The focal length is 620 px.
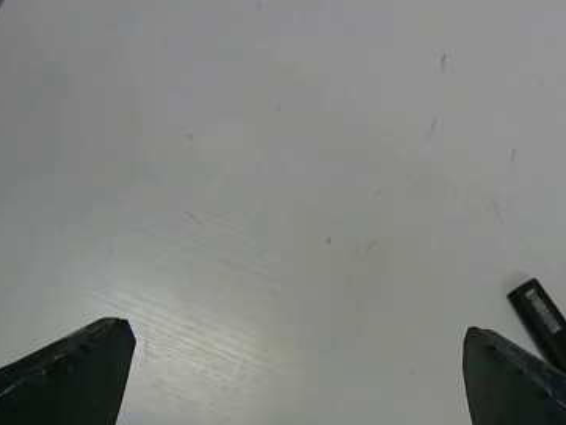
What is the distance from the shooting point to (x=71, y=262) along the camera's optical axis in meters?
0.385

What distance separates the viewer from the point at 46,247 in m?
0.387

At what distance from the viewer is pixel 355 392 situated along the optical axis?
1.244ft

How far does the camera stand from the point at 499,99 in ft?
1.511

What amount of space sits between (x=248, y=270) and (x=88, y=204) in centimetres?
10.9

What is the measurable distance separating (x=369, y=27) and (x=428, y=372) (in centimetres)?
25.4

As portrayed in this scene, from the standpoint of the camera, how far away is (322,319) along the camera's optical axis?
15.43 inches

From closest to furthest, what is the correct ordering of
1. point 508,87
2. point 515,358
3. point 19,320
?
point 515,358
point 19,320
point 508,87

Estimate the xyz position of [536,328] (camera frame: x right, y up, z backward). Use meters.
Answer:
(0.169, -0.077, -0.395)

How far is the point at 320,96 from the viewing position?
44.2cm

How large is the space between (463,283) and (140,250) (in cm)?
21.4

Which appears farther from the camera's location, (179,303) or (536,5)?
(536,5)

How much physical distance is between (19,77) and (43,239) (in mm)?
112

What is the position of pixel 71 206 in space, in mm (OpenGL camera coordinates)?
(-133, 3, -396)

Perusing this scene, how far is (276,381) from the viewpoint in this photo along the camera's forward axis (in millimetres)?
376

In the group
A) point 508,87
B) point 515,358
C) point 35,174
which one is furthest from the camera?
point 508,87

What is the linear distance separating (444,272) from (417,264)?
0.019 m

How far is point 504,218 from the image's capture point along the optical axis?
43.0 centimetres

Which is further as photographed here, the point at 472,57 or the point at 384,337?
the point at 472,57

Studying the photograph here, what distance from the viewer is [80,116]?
416mm

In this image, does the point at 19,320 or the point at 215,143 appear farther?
the point at 215,143

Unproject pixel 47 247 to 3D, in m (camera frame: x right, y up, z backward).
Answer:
(-0.145, -0.022, -0.387)

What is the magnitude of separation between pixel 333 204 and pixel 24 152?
0.660ft
